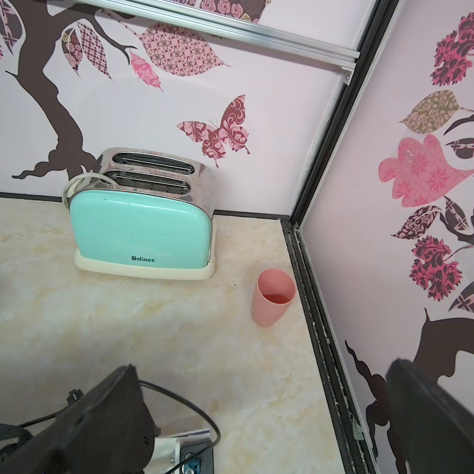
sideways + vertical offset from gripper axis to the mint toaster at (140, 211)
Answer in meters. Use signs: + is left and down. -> [+0.22, +0.09]
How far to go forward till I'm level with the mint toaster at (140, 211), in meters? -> 0.36
